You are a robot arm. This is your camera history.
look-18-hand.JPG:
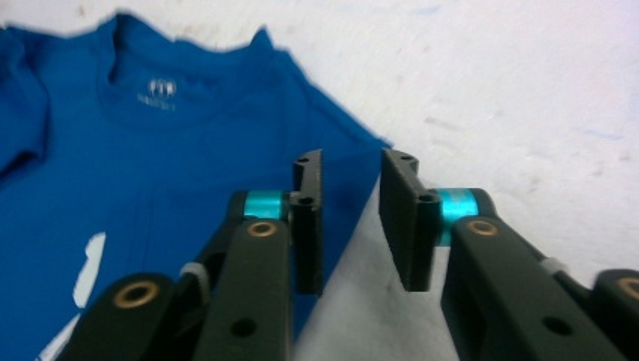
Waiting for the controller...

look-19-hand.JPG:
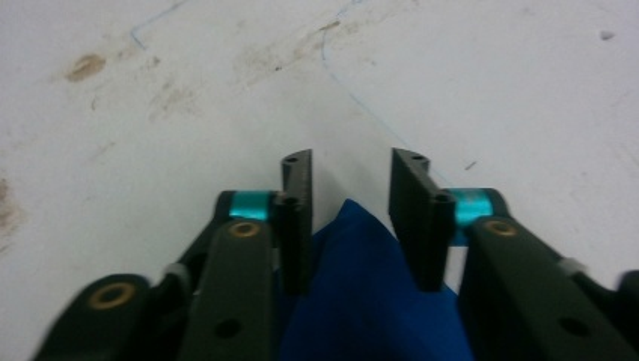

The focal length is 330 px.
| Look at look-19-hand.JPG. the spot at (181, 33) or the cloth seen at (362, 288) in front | the cloth seen at (362, 288) |
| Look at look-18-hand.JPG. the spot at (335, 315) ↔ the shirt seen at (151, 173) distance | 11 cm |
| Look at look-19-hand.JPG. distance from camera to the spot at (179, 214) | 11 cm |
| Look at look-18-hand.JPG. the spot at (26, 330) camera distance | 13 cm |
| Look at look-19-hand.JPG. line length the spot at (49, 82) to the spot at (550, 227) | 20 cm |
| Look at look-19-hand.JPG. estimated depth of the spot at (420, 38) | 15 cm |
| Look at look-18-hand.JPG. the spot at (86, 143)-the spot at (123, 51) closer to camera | the spot at (86, 143) |
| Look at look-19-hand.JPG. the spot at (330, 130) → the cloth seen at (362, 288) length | 6 cm |
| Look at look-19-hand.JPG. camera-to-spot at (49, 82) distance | 13 cm |
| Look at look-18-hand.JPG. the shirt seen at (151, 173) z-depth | 16 cm |
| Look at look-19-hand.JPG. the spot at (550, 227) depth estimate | 11 cm |
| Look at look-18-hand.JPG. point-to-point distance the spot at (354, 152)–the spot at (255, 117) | 5 cm |
